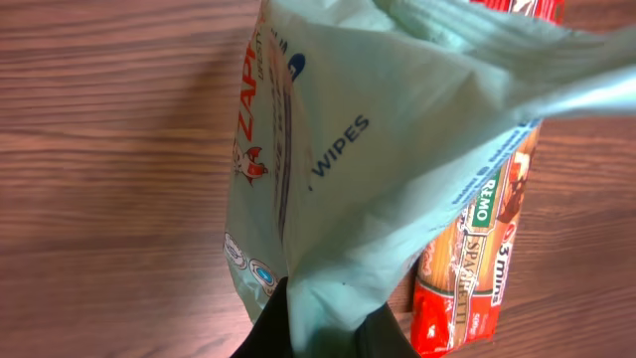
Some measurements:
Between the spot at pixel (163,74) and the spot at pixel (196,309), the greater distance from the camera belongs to the spot at pixel (196,309).
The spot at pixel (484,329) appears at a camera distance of 26.8 cm.
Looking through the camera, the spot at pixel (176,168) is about 22.0 cm away.
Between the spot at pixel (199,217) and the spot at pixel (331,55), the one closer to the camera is the spot at pixel (331,55).
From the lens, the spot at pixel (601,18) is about 27.2 cm away.
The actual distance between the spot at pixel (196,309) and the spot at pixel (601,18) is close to 41.1 cm.
